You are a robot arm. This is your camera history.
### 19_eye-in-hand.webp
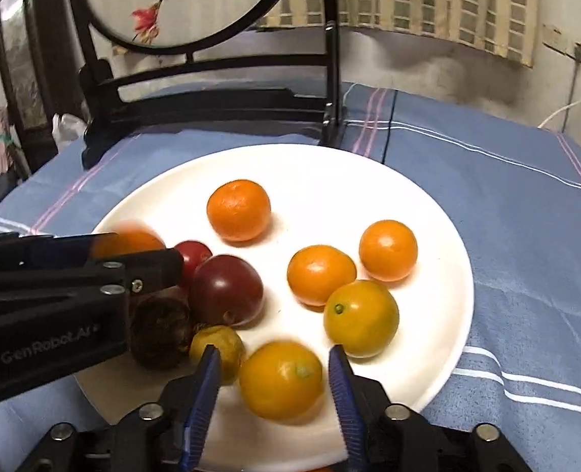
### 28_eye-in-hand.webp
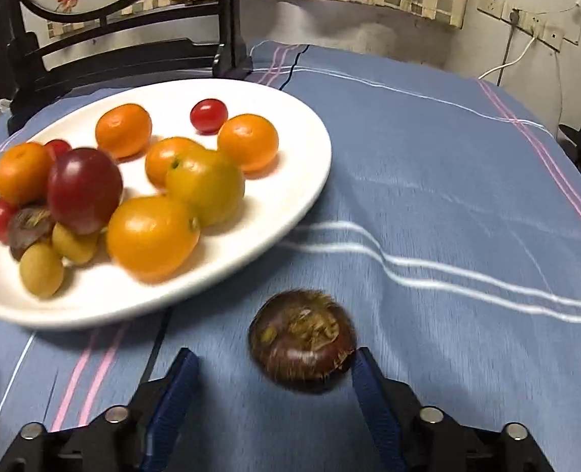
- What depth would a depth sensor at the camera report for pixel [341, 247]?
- About 15.4 cm
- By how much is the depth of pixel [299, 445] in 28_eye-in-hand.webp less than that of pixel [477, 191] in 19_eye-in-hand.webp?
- 18.0 cm
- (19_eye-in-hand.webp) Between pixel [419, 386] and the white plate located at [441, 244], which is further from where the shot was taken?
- The white plate located at [441, 244]
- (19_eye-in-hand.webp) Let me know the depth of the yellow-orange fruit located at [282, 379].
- About 11.2 cm
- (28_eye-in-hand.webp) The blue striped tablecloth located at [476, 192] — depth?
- About 21.1 cm
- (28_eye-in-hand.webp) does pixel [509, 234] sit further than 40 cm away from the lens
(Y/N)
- N
